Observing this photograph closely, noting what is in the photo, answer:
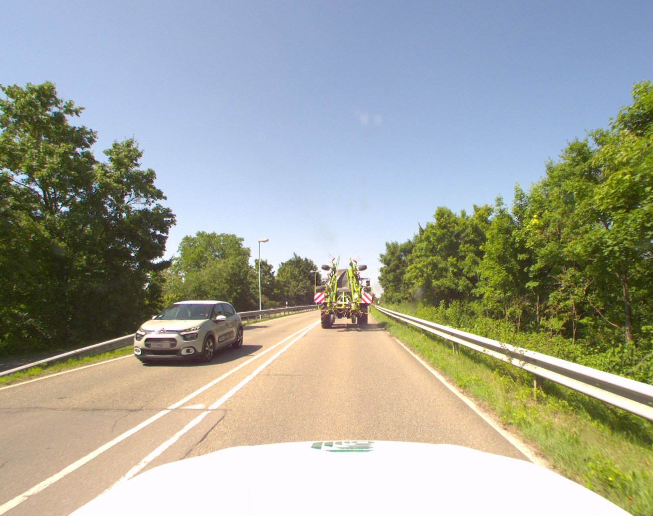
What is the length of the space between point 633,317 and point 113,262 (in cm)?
2140

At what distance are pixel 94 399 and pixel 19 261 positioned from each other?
39.1 ft

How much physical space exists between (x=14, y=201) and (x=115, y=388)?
13.5m

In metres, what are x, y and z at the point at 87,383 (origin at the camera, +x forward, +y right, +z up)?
(6.95, -4.31, -2.25)

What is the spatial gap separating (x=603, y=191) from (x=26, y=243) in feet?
57.5

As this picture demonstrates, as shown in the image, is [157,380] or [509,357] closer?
[509,357]

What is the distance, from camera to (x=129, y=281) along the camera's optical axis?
69.2 ft

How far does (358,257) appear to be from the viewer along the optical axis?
17.3 m

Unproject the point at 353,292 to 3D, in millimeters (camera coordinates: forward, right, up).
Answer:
(17138, 1221, -1578)

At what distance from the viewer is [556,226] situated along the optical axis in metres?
13.8

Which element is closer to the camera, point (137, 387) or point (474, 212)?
point (137, 387)

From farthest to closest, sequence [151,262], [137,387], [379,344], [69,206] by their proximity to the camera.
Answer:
[151,262]
[69,206]
[379,344]
[137,387]

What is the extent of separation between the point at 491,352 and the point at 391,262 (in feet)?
113

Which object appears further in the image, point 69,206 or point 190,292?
point 190,292

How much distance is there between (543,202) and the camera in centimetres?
1785

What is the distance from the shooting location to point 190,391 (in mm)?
6216

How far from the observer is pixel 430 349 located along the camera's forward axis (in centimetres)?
943

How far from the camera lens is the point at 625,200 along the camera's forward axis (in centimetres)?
749

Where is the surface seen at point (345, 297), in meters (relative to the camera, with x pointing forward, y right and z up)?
(17.65, 0.90, -1.82)

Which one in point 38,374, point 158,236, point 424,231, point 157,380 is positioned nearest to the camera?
point 157,380

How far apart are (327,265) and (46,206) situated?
13.2m

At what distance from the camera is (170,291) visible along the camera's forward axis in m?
30.3

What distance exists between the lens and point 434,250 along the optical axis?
2825 cm
